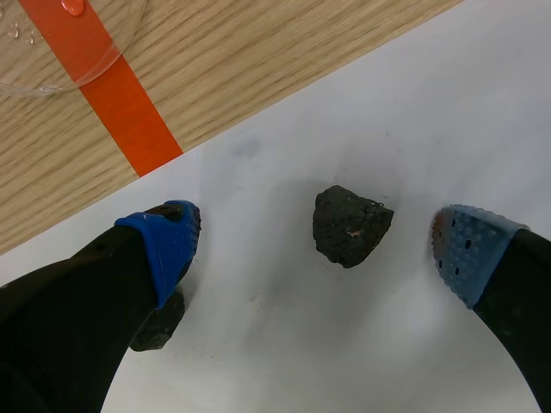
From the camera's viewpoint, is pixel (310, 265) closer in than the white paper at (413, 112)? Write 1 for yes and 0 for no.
0
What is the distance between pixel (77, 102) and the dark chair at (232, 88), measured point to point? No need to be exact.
Can't see any dark chair.
